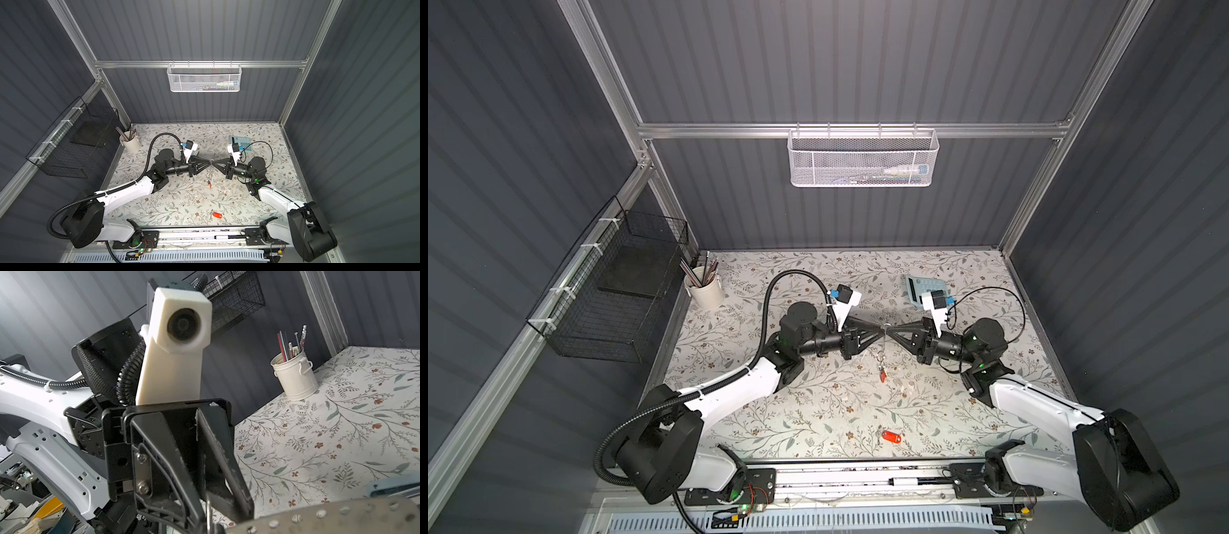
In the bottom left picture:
### Say how far the spot at (27, 518) is from the spot at (345, 465). In mm, please.
approximately 1365 mm

### Could you estimate how far the spot at (201, 305) is from the camera in mm?
approximately 144 mm

### What margin of depth does the spot at (43, 285) have over the spot at (345, 465) in mm?
approximately 216 mm

